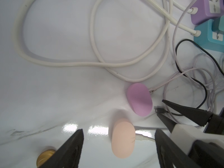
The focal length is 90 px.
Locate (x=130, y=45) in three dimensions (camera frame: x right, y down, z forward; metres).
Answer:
(0.039, -0.074, 0.190)

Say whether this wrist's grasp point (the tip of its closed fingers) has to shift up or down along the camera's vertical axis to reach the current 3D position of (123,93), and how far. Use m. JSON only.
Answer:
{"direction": "up", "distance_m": 0.031}

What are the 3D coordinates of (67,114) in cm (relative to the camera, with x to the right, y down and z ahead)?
(-7.7, 5.0, 17.4)

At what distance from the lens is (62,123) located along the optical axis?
173 millimetres

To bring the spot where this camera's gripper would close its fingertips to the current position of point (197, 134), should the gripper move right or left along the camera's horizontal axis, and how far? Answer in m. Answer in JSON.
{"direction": "right", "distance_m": 0.068}

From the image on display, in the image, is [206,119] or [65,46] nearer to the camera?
[206,119]

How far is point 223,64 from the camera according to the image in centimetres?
22.4

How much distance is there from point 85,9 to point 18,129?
21.9 cm

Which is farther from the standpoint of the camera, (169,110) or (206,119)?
(169,110)

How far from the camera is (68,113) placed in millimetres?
174

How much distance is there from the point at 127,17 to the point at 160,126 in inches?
9.09

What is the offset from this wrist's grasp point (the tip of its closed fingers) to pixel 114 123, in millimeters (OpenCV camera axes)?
(-4, 23, 91)

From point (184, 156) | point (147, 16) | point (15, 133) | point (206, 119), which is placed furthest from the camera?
point (147, 16)

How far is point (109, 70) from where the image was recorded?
182 millimetres

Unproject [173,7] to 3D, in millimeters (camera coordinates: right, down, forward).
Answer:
(146, -168, 207)

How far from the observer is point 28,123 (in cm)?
16.5

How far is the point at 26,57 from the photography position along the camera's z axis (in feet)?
0.525

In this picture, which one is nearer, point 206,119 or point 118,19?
point 206,119

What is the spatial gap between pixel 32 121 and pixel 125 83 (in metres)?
0.169

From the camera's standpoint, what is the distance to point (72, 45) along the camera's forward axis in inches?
6.80

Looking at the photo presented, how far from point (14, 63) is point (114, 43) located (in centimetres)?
16.6

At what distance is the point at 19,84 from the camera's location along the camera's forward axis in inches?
6.38

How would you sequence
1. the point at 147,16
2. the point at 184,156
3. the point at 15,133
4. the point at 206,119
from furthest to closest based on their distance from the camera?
the point at 147,16 > the point at 15,133 > the point at 206,119 > the point at 184,156

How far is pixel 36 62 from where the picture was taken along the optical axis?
0.162 metres

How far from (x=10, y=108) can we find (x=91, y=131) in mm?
129

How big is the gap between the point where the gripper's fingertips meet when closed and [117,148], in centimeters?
8.0

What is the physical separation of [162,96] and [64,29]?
230 mm
